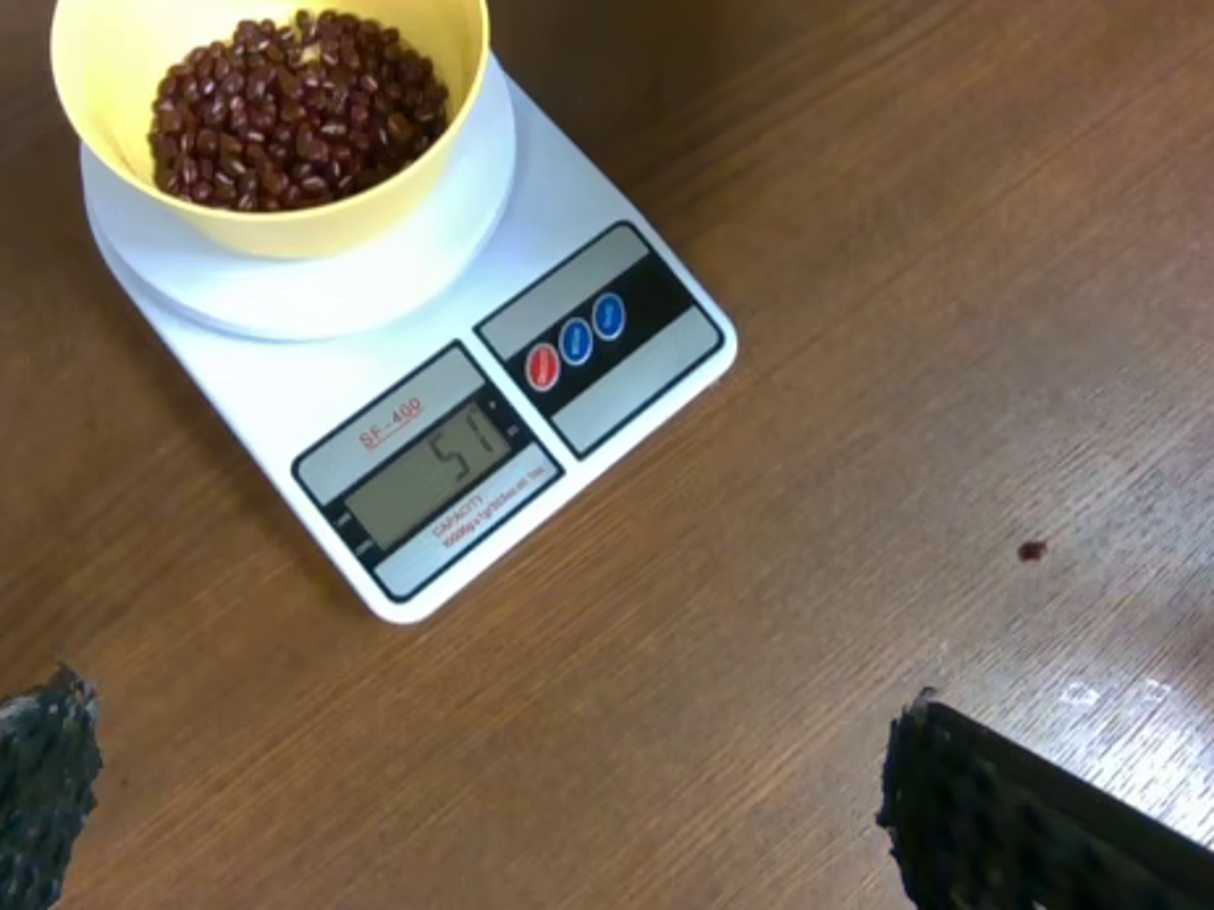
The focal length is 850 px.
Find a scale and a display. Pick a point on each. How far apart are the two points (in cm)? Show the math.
Scale: pixel (436, 373), depth ≈ 27.4 cm
Display: pixel (460, 449), depth ≈ 27.2 cm
Difference in the image plane ≈ 2.6 cm
Depth difference = 27.4 - 27.2 = 0.2 cm
Distance = √(difference in the image plane² + depth difference²) = √(2.6² + 0.2²) = 2.6 cm
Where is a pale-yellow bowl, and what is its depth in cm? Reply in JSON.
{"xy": [140, 14], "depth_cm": 25.6}
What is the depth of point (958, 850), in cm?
8.5
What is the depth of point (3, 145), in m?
0.316
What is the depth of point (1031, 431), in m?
0.302
